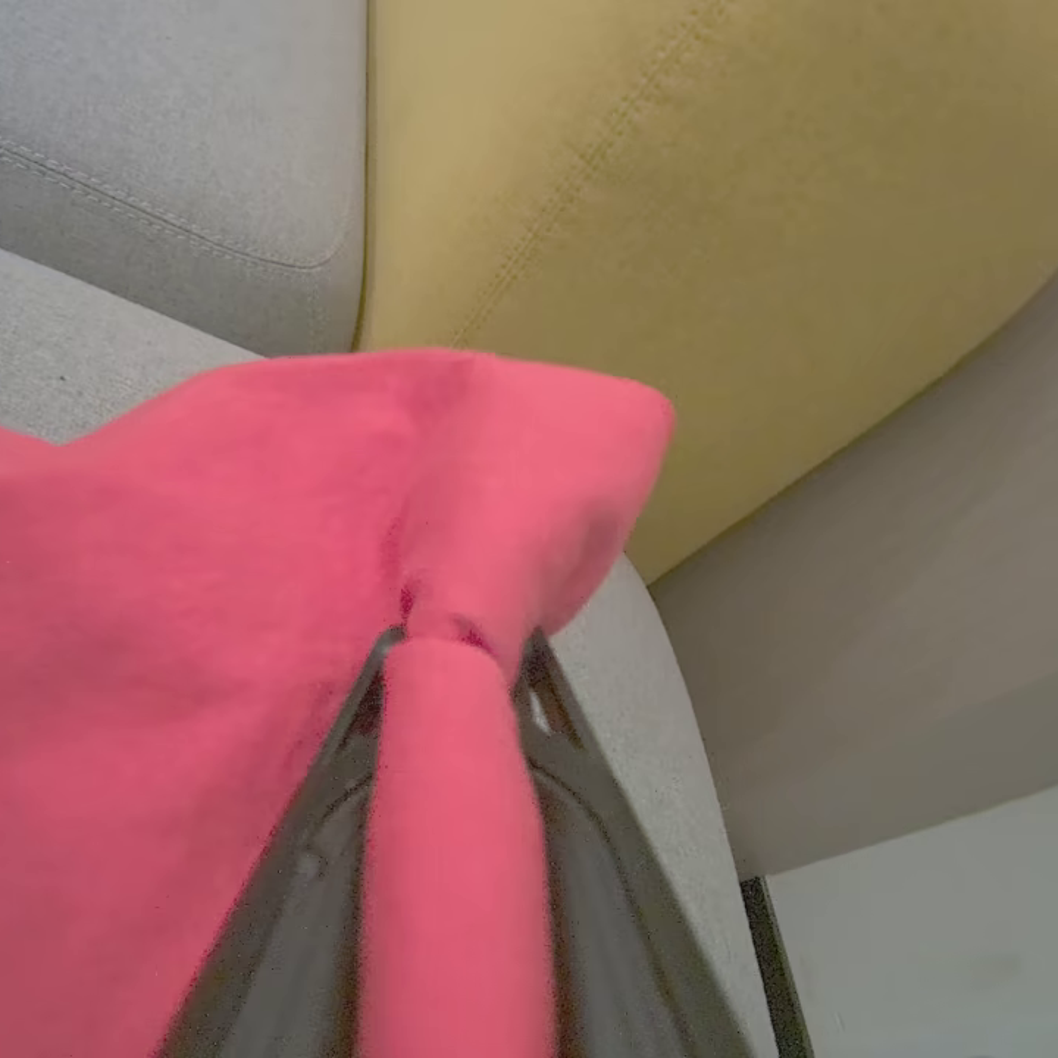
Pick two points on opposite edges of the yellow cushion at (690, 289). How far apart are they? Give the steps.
True size ≈ 39.3 cm
Edges: (366, 289), (1036, 289)
Size in the image = 1036 - 366 = 670 px
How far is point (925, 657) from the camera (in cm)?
44.5
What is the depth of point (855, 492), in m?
0.50
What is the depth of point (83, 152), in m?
0.37
